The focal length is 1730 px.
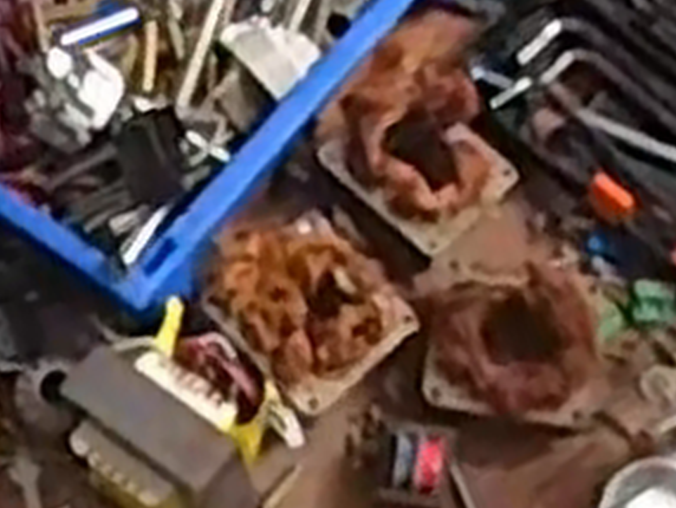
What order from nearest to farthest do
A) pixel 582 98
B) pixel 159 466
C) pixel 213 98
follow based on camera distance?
pixel 159 466
pixel 213 98
pixel 582 98

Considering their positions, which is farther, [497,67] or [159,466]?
[497,67]

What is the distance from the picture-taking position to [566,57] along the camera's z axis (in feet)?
3.123

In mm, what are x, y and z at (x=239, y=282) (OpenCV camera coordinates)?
(-48, 14, 847)

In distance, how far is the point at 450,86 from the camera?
35.29 inches

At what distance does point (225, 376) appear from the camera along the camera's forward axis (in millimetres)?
821

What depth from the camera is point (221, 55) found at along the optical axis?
2.852ft

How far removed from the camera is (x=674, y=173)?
0.932m

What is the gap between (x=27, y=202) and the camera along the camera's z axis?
83.3 cm

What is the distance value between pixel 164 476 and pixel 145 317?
85 mm

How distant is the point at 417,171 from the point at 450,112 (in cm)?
3.7

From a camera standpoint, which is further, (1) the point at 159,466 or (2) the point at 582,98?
(2) the point at 582,98

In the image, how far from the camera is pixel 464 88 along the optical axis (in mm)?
901

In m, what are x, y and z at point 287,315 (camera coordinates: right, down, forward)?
(-0.025, 0.030, 0.847)

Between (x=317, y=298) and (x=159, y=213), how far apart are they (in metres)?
0.091

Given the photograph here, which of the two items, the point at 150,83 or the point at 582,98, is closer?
the point at 150,83

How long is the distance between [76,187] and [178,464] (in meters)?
0.158

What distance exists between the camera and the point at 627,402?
0.896 meters

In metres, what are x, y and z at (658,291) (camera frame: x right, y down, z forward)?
(0.166, 0.019, 0.906)

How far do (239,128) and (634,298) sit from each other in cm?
22.6

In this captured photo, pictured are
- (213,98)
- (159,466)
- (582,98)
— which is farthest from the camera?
(582,98)

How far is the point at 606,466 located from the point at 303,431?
0.158 meters

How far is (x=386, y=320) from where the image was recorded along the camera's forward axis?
0.856 meters
